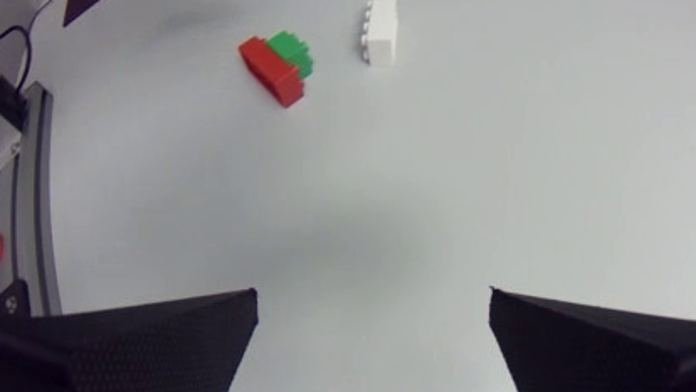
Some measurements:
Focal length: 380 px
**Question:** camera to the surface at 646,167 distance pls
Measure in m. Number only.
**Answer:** 0.228

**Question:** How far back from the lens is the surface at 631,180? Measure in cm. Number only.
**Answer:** 22.6

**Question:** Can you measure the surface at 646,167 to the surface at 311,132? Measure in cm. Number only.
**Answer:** 26.1

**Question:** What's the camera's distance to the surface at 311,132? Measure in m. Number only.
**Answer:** 0.282

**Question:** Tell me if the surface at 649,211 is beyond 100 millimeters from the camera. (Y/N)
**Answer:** Y

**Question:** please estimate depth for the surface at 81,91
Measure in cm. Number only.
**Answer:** 36.9

